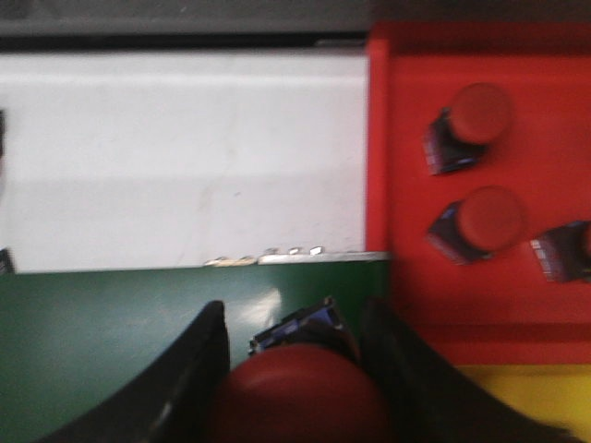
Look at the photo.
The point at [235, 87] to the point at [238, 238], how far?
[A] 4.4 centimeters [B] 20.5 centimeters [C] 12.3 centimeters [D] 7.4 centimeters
[C] 12.3 centimeters
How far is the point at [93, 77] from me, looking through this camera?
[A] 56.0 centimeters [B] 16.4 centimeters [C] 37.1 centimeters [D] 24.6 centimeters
[C] 37.1 centimeters
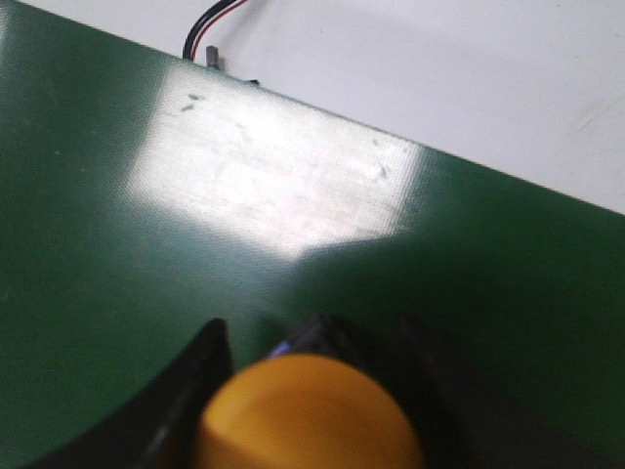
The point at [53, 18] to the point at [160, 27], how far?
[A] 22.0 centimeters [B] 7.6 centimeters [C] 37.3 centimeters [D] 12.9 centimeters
[B] 7.6 centimeters
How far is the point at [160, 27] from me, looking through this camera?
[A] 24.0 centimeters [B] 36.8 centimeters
[A] 24.0 centimeters
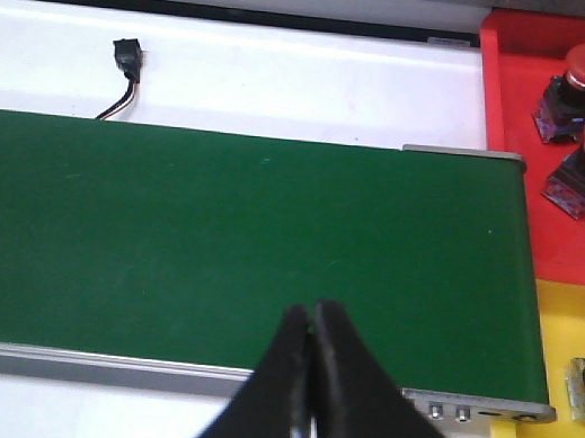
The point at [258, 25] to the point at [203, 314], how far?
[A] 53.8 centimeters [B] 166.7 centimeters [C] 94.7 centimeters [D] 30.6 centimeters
[D] 30.6 centimeters
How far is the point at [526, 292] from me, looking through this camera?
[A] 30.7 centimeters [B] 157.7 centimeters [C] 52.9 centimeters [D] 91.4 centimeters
[A] 30.7 centimeters
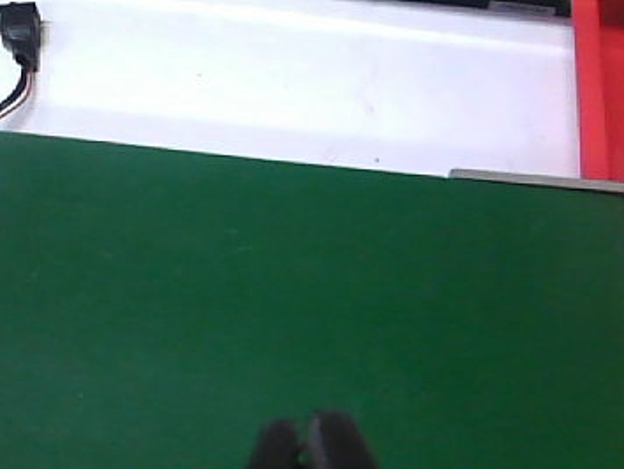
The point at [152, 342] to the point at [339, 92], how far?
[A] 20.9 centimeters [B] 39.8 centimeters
[A] 20.9 centimeters
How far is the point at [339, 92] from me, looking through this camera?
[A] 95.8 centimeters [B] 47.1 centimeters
[B] 47.1 centimeters
